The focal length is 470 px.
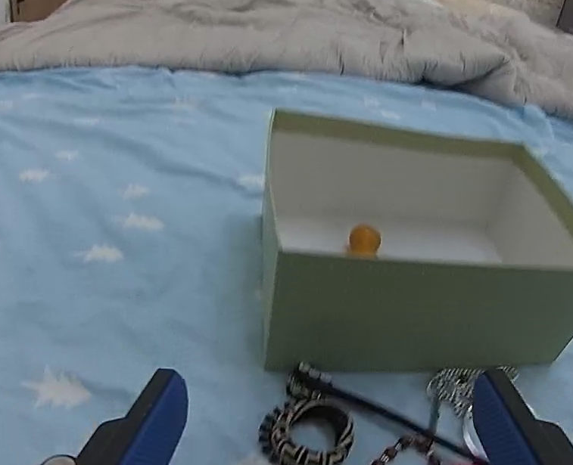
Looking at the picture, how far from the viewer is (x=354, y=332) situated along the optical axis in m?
0.278

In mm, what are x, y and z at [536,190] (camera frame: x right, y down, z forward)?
(221, -40, 372)

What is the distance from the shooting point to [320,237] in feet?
1.373

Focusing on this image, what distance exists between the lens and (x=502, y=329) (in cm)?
28.7

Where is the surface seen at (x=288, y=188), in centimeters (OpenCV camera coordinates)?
(0.1, -3.9, 41.9)

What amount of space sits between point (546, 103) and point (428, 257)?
55.8cm

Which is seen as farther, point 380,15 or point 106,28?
point 380,15

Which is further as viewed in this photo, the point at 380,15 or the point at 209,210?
the point at 380,15

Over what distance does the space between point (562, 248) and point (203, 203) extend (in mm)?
324

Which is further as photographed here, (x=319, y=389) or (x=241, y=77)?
(x=241, y=77)

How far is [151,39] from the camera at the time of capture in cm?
75.2

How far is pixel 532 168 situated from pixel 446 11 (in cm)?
114.0

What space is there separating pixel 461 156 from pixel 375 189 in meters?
0.084

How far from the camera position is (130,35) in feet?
2.505

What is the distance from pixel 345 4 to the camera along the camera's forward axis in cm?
109.6

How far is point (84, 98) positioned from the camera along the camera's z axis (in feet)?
1.958

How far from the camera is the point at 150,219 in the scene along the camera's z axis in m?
0.413
